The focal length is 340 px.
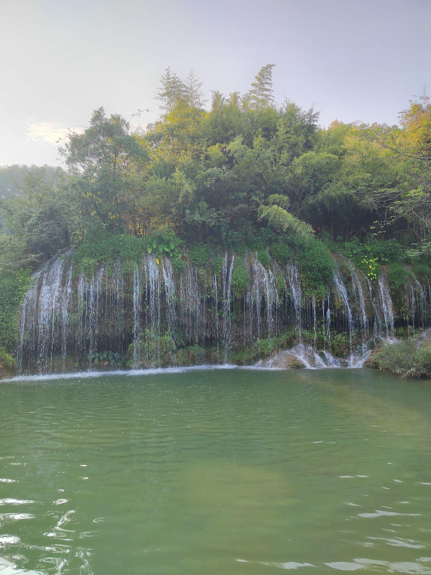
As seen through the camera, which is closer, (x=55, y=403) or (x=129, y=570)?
(x=129, y=570)

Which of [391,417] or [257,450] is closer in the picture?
[257,450]

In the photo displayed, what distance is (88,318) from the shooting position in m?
13.9

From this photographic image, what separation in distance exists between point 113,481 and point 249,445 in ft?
6.41

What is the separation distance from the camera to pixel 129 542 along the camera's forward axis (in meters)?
2.74

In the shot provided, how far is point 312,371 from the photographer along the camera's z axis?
11898 millimetres

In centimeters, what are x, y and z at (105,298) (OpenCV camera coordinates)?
(-462, 45, 1414)

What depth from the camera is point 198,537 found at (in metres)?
2.77

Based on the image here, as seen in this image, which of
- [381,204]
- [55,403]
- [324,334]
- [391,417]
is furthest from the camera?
[381,204]

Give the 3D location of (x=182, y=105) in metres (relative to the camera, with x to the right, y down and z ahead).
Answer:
(-1.81, -10.05, 18.55)

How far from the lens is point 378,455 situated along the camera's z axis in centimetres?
448

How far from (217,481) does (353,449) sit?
2133mm

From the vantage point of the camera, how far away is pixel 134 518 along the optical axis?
308 centimetres

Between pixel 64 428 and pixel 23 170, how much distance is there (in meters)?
54.4

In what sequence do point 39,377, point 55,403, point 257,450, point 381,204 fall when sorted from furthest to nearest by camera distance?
1. point 381,204
2. point 39,377
3. point 55,403
4. point 257,450

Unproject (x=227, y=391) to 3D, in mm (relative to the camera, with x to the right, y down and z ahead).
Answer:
(301, 2693, 8711)

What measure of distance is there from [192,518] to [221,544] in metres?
0.48

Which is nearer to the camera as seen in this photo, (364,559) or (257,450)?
(364,559)

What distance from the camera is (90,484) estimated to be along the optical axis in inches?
148

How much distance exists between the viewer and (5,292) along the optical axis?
1345 centimetres

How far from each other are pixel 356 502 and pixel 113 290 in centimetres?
1246

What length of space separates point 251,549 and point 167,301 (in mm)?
12374

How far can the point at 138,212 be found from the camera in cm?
1727
